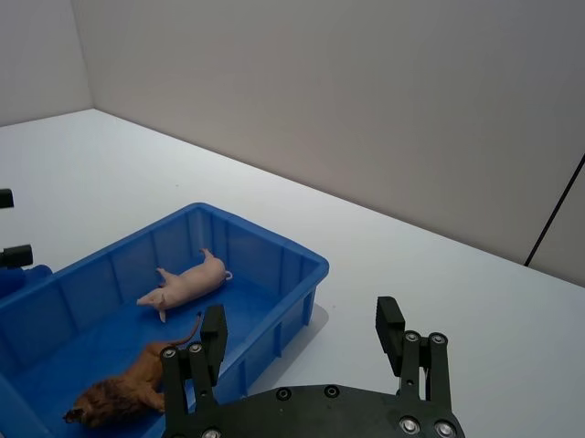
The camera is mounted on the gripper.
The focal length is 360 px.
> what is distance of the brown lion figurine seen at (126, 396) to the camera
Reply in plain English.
0.251 m.
